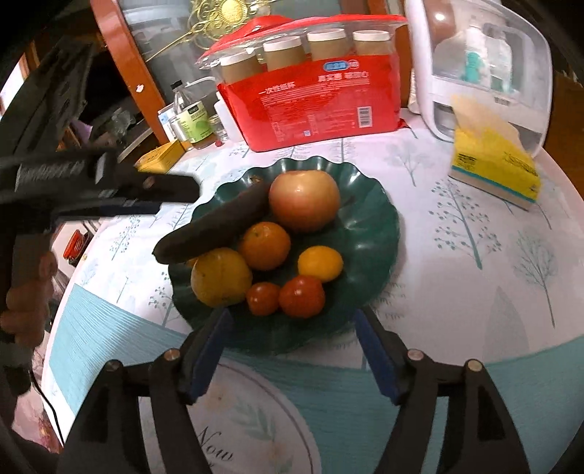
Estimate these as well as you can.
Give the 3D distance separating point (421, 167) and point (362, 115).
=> around 13.0 centimeters
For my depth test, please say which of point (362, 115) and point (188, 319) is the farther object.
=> point (362, 115)
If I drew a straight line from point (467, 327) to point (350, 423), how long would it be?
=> around 11.8 centimeters
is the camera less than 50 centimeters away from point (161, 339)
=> yes
